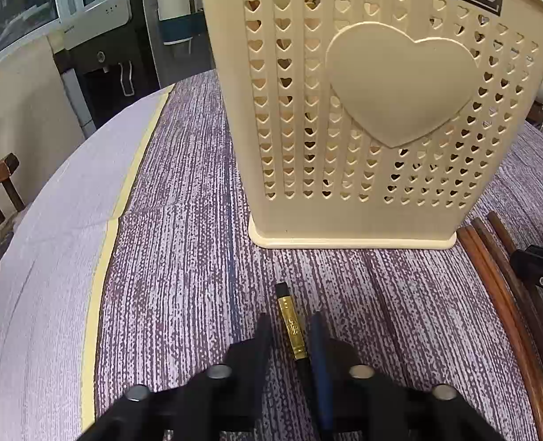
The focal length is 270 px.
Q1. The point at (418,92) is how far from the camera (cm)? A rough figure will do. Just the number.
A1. 8

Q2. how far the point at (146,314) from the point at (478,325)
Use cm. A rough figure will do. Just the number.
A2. 19

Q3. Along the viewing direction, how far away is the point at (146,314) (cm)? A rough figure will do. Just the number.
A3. 13

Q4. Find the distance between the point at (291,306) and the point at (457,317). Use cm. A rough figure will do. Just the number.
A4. 9

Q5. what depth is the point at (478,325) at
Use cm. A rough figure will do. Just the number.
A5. 11

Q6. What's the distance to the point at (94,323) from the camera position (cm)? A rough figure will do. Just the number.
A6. 13

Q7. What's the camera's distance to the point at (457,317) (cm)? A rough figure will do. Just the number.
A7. 11

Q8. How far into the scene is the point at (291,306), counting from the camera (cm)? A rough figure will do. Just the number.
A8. 13

